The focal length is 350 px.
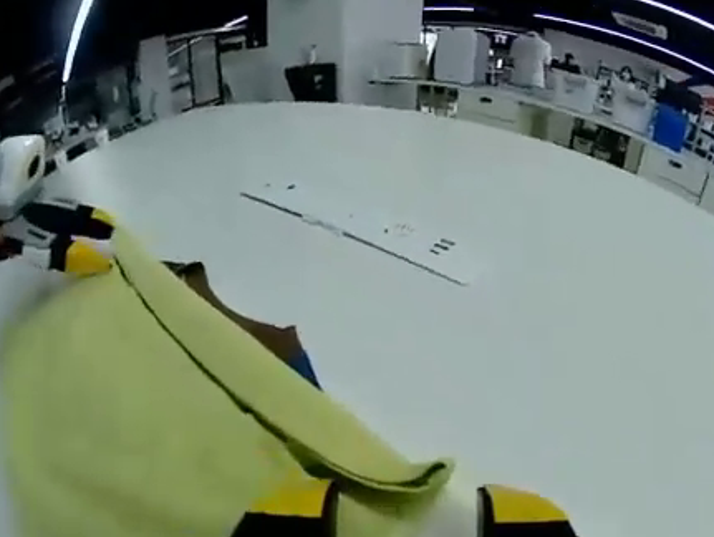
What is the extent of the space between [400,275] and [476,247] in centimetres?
7.9

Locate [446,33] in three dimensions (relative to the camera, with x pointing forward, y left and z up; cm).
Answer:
(187.4, -51.5, 158.3)

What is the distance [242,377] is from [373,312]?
0.09 metres

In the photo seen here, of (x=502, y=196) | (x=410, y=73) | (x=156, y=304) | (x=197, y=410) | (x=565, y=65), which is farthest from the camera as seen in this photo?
(x=565, y=65)

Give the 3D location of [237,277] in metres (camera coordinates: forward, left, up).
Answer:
(0.259, 0.092, -0.005)

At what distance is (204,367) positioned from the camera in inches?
6.75

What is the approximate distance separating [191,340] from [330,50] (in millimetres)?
2820

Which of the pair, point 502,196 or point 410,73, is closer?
point 502,196

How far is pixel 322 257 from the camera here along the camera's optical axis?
0.27m

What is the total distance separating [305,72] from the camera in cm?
231.5

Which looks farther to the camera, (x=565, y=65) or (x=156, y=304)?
(x=565, y=65)

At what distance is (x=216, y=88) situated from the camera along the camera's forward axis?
540.9 centimetres

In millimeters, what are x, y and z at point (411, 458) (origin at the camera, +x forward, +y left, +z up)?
(134, -23, -82)

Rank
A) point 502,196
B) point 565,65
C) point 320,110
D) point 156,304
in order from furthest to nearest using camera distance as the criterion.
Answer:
1. point 565,65
2. point 320,110
3. point 502,196
4. point 156,304

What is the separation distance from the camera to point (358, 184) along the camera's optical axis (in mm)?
407

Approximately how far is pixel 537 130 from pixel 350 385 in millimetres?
2570

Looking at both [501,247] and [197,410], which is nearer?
[197,410]

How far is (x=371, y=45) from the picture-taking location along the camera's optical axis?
8.070 ft

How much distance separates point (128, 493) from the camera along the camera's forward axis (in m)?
0.11

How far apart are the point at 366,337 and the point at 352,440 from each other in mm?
75

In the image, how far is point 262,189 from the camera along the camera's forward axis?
1.355ft

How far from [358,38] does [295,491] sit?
2.97 meters

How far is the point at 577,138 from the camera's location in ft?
11.81
